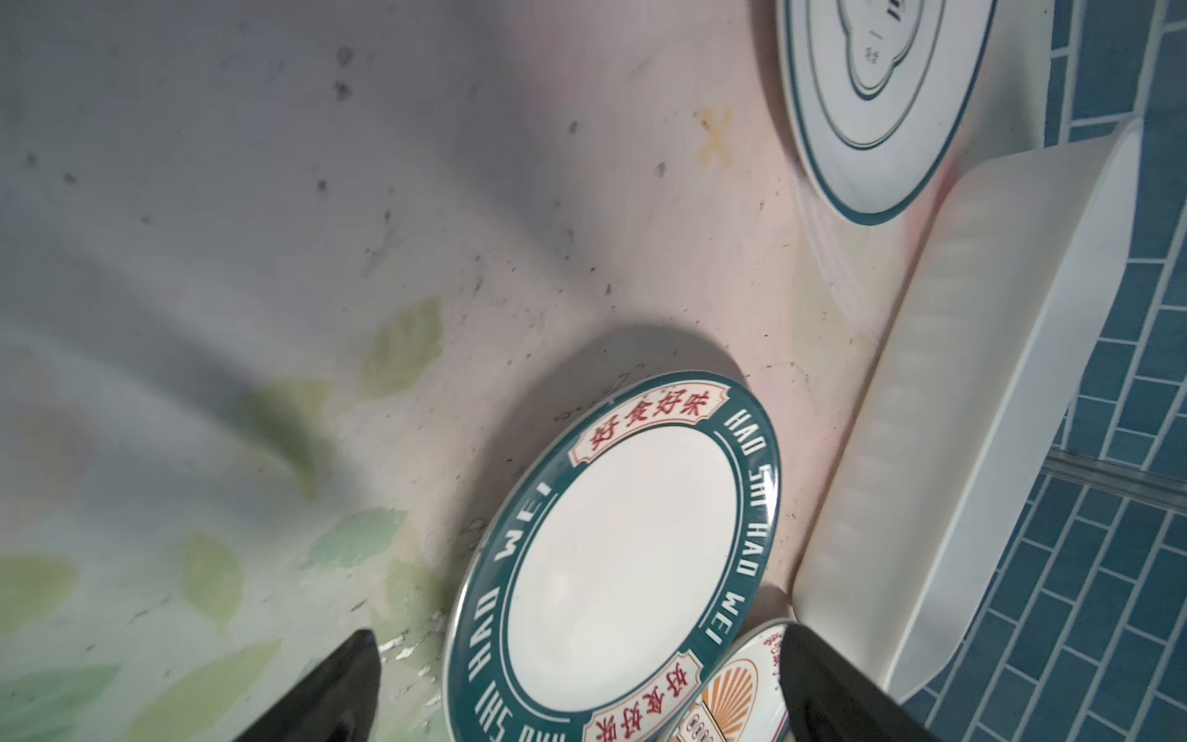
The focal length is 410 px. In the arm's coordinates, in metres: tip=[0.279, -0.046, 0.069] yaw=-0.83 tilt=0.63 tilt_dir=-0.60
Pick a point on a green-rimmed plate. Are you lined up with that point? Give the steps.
Green-rimmed plate: at (612, 585)
Going straight down, the gripper lands at: (490, 541)
Offset right in the picture ≈ 0.063 m
Offset up in the picture ≈ -0.057 m
Picture right, in the arm's axes = (cos(yaw), sin(yaw)) = (cos(-0.83), sin(-0.83)) = (0.675, -0.738)
Picture up, in the arm's axes = (-sin(yaw), cos(yaw)) = (0.738, 0.675)
Move = offset right × picture right + offset up × picture up = 0.063 × (0.675, -0.738) + (-0.057) × (0.738, 0.675) = (0.000, -0.085) m
Goal = tip + move = (0.279, -0.046) + (0.000, -0.085) = (0.279, -0.131) m
Distance to move = √(0.000² + (-0.085)²) = 0.085 m
Lined up (within 0.02 m)? 0.085 ≥ 0.02, so no
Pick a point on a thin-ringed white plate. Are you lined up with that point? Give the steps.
Thin-ringed white plate: at (880, 63)
Going straight down, the gripper lands at: (490, 541)
Offset right in the picture ≈ 0.215 m
Offset up in the picture ≈ 0.158 m
Picture right, in the arm's axes = (cos(yaw), sin(yaw)) = (cos(-0.83), sin(-0.83)) = (0.675, -0.738)
Picture up, in the arm's axes = (-sin(yaw), cos(yaw)) = (0.738, 0.675)
Move = offset right × picture right + offset up × picture up = 0.215 × (0.675, -0.738) + 0.158 × (0.738, 0.675) = (0.262, -0.052) m
Goal = tip + move = (0.279, -0.046) + (0.262, -0.052) = (0.541, -0.098) m
Distance to move = √(0.262² + (-0.052)²) = 0.267 m
Lined up (within 0.02 m)? 0.267 ≥ 0.02, so no
